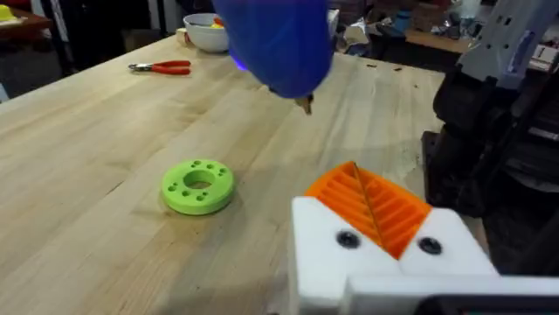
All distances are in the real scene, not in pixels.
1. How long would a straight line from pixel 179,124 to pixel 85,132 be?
14.1 centimeters
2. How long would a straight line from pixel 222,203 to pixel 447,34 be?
170.8 centimeters
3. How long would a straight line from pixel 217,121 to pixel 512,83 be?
42.3 centimeters
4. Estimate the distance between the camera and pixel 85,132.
49.5 centimeters
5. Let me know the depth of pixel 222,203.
38.0 centimeters
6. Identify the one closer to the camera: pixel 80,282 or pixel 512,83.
Pixel 80,282
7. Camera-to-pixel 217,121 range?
55.8 centimeters
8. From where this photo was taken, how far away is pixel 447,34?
162.7 centimeters
